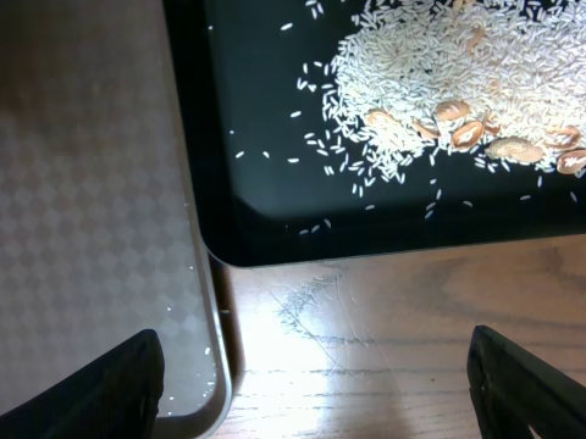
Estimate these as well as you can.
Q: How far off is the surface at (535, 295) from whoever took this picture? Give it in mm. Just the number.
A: 243
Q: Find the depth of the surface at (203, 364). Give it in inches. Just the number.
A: 11
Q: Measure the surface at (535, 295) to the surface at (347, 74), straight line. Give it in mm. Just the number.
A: 181
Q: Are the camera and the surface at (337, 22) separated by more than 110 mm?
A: yes
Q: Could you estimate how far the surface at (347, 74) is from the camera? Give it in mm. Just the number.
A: 237
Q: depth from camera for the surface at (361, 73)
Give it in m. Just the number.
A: 0.24
